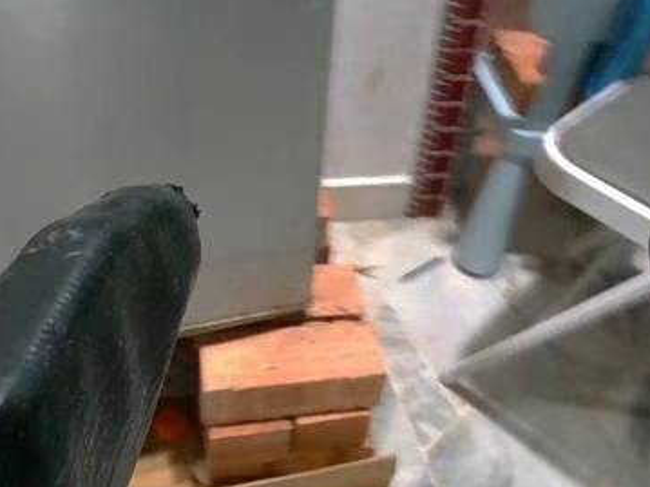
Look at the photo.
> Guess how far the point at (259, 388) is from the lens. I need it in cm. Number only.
84.4
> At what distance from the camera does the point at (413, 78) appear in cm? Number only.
119.9
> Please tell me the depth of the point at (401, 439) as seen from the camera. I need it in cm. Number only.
102.5
